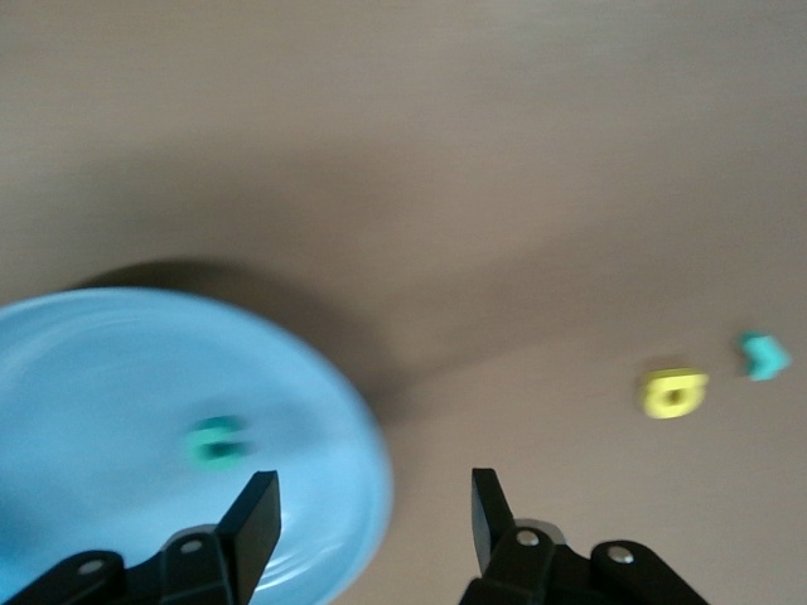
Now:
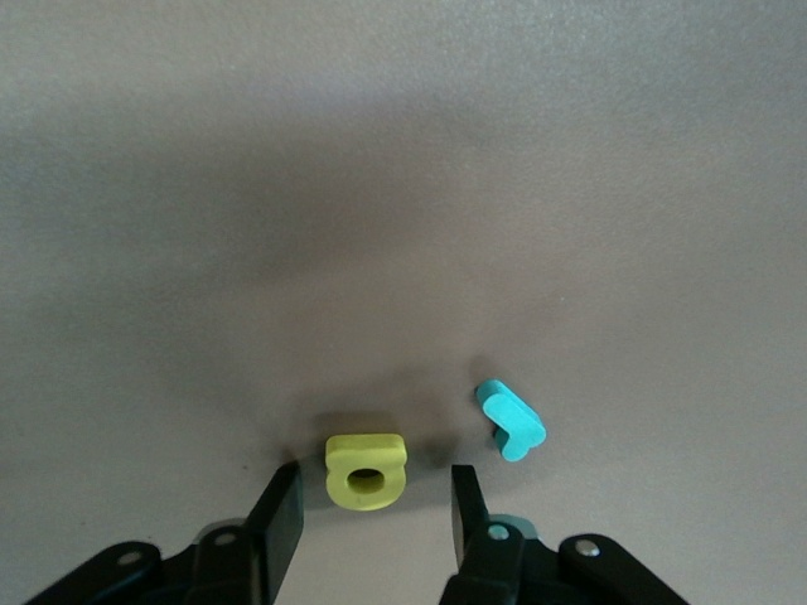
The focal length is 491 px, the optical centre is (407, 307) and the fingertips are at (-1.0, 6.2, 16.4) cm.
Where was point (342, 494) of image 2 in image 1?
[653, 408]
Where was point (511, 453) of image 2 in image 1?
[757, 375]
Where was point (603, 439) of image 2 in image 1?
out of view
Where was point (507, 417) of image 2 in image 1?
[759, 353]
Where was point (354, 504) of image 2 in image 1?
[661, 414]
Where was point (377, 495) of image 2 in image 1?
[677, 407]
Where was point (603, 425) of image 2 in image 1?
out of view
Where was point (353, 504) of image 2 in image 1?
[660, 414]
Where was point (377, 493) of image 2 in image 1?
[677, 406]
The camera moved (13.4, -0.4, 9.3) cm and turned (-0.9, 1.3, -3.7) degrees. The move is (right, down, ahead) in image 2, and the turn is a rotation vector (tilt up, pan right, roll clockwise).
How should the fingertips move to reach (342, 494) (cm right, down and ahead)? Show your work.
Match in image 1: (653, 408)
Lens distortion: small
With the camera's turn undone = (653, 408) rotated by (0.9, -1.3, 3.7) degrees = (632, 414)
Disparity in x = 632 - 342 = 290 px
Pixels from centre = 632 - 407 = 225 px
Depth = (focal length · move right - pixels from centre · move ahead) / disparity = (491 · 13.4 - 225 · 9.3) / 290 = (6579.4 - 2092.5) / 290 = 4486.9 / 290 = 15.5 cm
Right of the camera = (x - centre x) · depth / focal length = (342 - 407) · 15.5 / 491 = -2.1 cm
Down from the camera = (y - centre y) · depth / focal length = (494 - 307) · 15.5 / 491 = 5.9 cm
Offset = (right, down, depth) - fingertips = (-2.1, 5.9, 15.5) - (-1.0, 6.2, 16.4) = (-1.1, -0.3, -0.9) cm
Between the fingers? yes
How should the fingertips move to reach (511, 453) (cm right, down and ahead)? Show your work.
Match in image 1: (757, 375)
Lens distortion: small
With the camera's turn undone = (757, 375) rotated by (0.9, -1.3, 3.7) degrees = (735, 388)
Disparity in x = 735 - 511 = 224 px
Pixels from centre = 735 - 407 = 328 px
Depth = (focal length · move right - pixels from centre · move ahead) / disparity = (491 · 13.4 - 328 · 9.3) / 224 = (6579.4 - 3050.4) / 224 = 3529 / 224 = 15.8 cm
Right of the camera = (x - centre x) · depth / focal length = (511 - 407) · 15.8 / 491 = 3.3 cm
Down from the camera = (y - centre y) · depth / focal length = (453 - 307) · 15.8 / 491 = 4.7 cm
Offset = (right, down, depth) - fingertips = (3.3, 4.7, 15.8) - (-1.0, 6.2, 16.4) = (4.3, -1.5, -0.6) cm
Between the fingers? maybe
